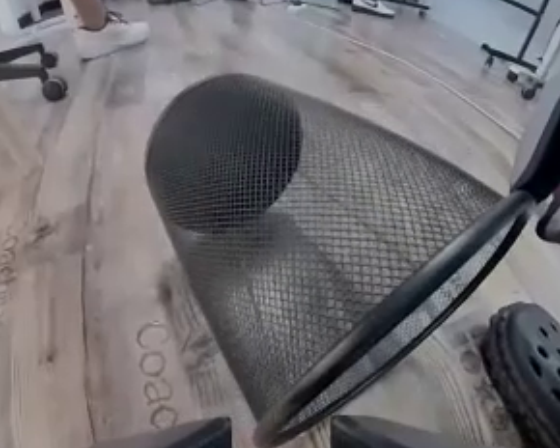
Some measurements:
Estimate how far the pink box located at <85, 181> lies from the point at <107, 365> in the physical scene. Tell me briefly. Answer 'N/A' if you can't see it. N/A
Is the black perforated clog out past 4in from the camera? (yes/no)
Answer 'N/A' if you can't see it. yes
